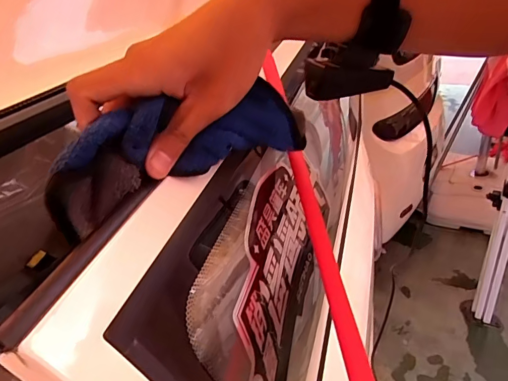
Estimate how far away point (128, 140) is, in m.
0.244
